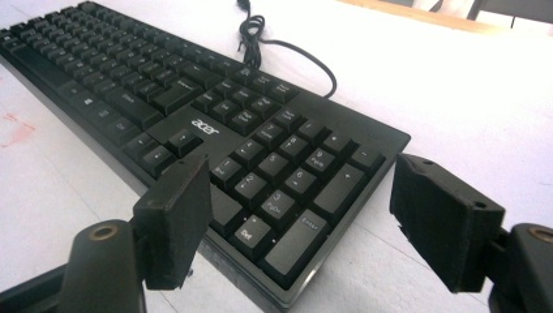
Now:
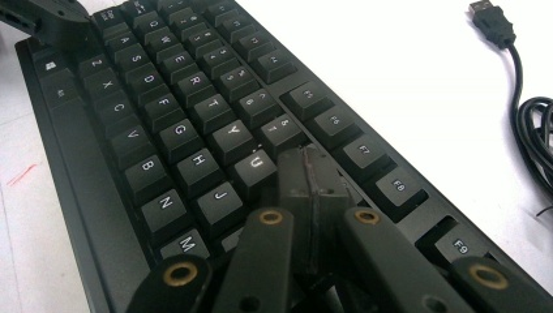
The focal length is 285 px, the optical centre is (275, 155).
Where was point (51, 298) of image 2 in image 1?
[29, 108]
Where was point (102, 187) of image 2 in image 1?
[49, 66]
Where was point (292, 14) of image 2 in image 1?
[149, 17]
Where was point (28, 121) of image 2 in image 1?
out of view
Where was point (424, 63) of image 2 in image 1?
[213, 22]
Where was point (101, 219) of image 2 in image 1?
[49, 72]
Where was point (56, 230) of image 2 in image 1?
[28, 93]
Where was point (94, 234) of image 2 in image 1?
[47, 76]
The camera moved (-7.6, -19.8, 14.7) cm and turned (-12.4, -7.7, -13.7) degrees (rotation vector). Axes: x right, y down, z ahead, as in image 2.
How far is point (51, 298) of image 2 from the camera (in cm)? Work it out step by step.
In image 1: (29, 108)
Lens distortion: small
Without the rotation = (29, 108) rotated by (12.4, 7.7, 13.7) degrees = (97, -3)
Parallax in y = -3 - 298 = -301 px
Pixels from centre = -3 - 155 = -158 px
Depth = (focal length × move down - pixels from centre × move ahead) / parallax = (285 × (-19.8) - (-158) × 14.7) / (-301) = (-5643 - (-2322.6)) / (-301) = -3320.4 / (-301) = 11.0 cm
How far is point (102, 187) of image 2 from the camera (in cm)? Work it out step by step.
In image 1: (49, 66)
Lens distortion: small
Without the rotation = (49, 66) rotated by (12.4, 7.7, 13.7) degrees = (119, -45)
Parallax in y = -45 - 187 = -232 px
Pixels from centre = -45 - 155 = -200 px
Depth = (focal length × move down - pixels from centre × move ahead) / parallax = (285 × (-19.8) - (-200) × 14.7) / (-232) = (-5643 - (-2940)) / (-232) = -2703 / (-232) = 11.7 cm
